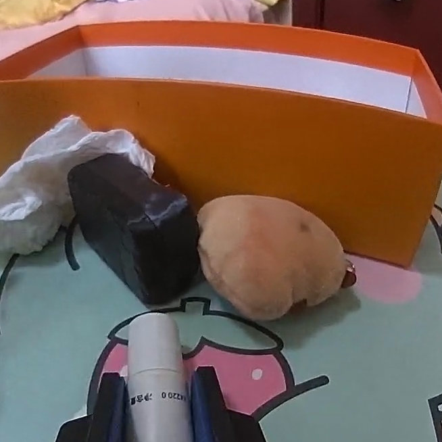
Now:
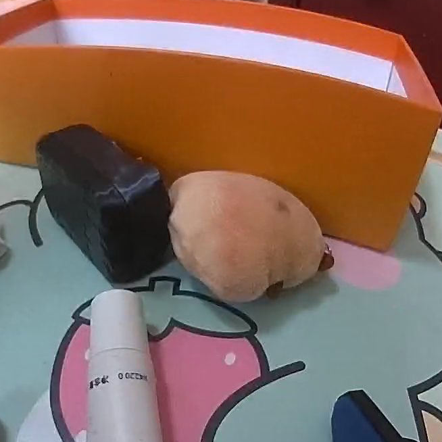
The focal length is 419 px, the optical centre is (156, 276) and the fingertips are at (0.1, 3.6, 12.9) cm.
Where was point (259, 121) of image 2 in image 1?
[281, 147]
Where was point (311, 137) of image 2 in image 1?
[331, 160]
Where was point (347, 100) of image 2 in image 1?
[364, 122]
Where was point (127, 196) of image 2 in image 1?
[158, 222]
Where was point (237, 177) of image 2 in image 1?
[261, 200]
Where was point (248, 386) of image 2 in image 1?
[275, 400]
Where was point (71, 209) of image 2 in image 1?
[105, 235]
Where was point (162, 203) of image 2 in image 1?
[191, 227]
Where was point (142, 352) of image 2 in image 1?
[177, 372]
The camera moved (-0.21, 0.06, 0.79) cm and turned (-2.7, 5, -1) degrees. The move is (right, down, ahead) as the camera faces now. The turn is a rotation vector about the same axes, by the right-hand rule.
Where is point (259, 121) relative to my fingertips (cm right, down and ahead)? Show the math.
Same point in image 1: (281, 147)
Lens distortion: too large to triangulate
Depth by eye ≈ 13.9 cm
Right of the camera ≈ 3.7 cm
Down from the camera ≈ -5.5 cm
Offset = (right, down, depth) - fingertips = (3.7, -5.5, 13.9) - (0.1, 3.6, 12.9) = (3.6, -9.1, 1.0) cm
Between the fingers? no
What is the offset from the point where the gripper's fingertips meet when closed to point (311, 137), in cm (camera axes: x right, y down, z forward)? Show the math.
Same point in image 1: (331, 160)
Lens distortion: too large to triangulate
Depth by eye ≈ 13.5 cm
Right of the camera ≈ 5.5 cm
Down from the camera ≈ -4.9 cm
Offset = (right, down, depth) - fingertips = (5.5, -4.9, 13.5) - (0.1, 3.6, 12.9) = (5.4, -8.5, 0.6) cm
Between the fingers? no
